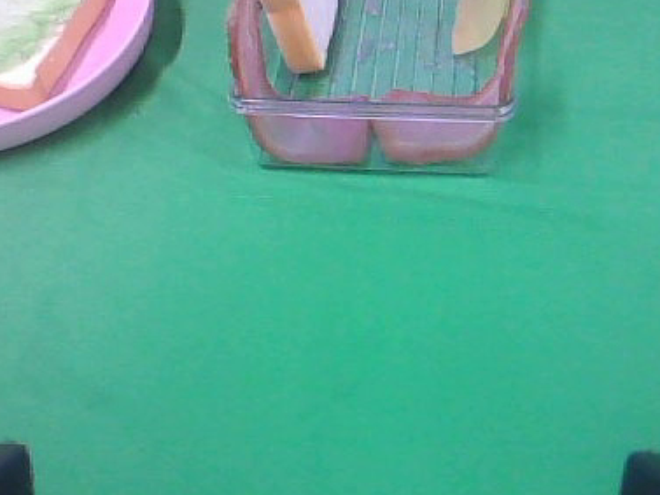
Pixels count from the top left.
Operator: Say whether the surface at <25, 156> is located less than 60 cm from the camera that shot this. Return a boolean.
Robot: True
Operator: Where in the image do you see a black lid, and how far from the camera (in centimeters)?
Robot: The camera can't see the black lid from here.
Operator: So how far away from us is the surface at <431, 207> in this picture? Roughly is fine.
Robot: 42 cm.
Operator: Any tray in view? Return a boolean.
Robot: True
